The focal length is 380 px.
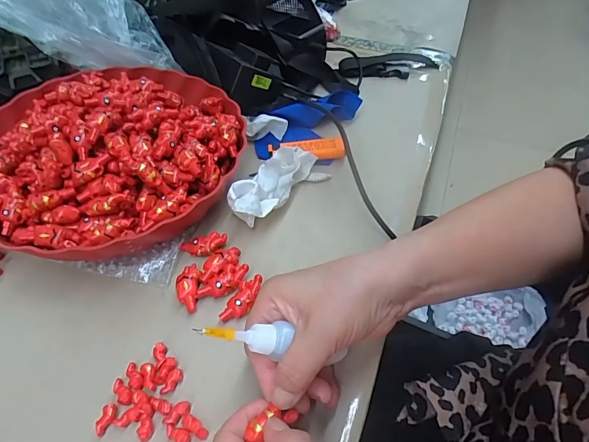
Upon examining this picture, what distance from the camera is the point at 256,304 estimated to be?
24.7 centimetres

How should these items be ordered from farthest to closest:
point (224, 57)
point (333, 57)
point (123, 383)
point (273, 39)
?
point (333, 57) > point (273, 39) > point (224, 57) > point (123, 383)

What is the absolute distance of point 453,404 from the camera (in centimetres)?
32.2

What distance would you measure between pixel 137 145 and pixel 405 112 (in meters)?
0.315

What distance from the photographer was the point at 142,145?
1.039 feet

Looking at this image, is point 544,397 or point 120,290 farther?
point 120,290

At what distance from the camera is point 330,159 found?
15.95 inches

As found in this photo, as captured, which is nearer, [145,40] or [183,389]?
[183,389]

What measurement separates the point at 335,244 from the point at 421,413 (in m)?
0.168

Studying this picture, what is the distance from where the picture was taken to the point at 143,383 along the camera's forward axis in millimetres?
258

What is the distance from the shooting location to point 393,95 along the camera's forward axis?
1.611 feet

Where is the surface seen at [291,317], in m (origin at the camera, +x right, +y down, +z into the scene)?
(-0.002, 0.058, 0.232)

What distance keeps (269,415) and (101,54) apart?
15.73 inches

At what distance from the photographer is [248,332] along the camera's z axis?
0.226 meters

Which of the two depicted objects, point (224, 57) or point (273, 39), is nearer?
point (224, 57)

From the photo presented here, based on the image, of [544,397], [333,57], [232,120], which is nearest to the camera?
[544,397]

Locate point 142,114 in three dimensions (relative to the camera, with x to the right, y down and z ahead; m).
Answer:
(-0.128, -0.090, 0.323)

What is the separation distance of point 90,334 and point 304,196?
21.7cm

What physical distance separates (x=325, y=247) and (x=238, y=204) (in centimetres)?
8.8

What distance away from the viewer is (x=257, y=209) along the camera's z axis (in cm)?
32.9

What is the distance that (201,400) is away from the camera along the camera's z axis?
256 mm

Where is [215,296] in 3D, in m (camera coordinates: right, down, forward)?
(-0.062, 0.059, 0.300)

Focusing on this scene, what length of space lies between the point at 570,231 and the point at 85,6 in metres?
0.483
